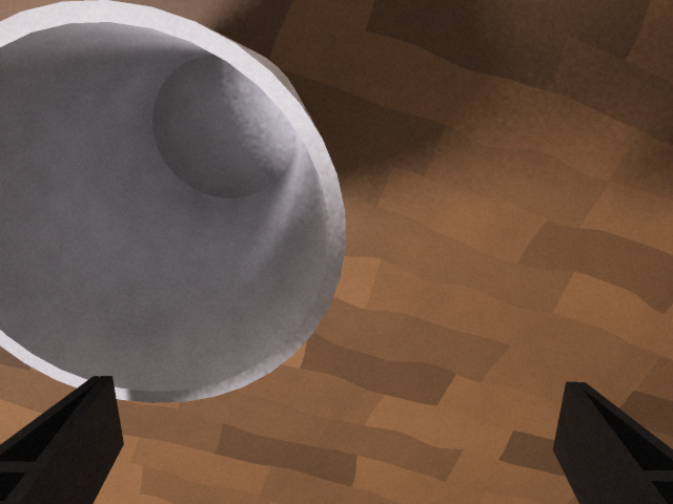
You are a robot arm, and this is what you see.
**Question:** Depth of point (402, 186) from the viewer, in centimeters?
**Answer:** 19 centimeters

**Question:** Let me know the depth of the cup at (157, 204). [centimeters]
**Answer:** 16 centimeters

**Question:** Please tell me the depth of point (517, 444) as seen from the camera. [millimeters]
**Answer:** 239 millimeters

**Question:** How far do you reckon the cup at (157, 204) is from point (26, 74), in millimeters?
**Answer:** 69 millimeters

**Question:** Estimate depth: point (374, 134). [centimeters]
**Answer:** 18 centimeters

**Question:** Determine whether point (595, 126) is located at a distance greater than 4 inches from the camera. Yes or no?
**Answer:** yes

